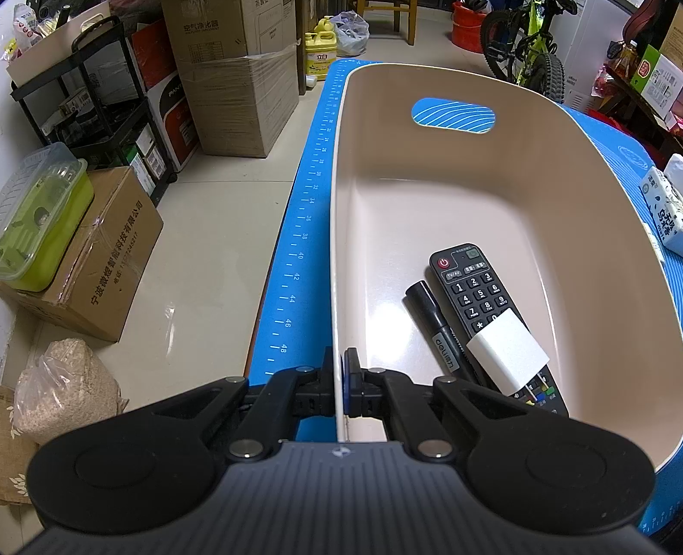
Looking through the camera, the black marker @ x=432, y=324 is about 224 mm away.
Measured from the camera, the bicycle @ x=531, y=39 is 695 mm away.
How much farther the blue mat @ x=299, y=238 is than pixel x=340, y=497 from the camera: 225 mm.
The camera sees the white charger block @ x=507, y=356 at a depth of 175 mm.
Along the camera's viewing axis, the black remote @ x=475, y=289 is 229 mm out.
